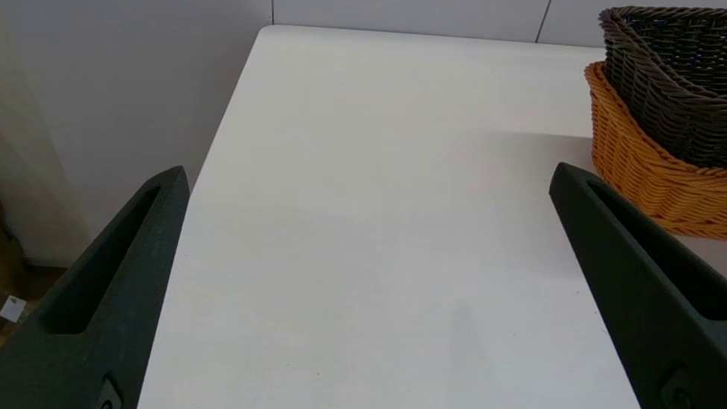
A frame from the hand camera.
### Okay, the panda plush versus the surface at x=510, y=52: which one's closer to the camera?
Not in frame

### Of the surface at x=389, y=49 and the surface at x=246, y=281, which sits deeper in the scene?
surface at x=389, y=49

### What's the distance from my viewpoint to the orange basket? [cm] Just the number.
38.4

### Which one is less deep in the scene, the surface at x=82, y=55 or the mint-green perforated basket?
Not in view

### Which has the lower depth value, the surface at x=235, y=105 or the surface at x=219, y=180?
surface at x=219, y=180

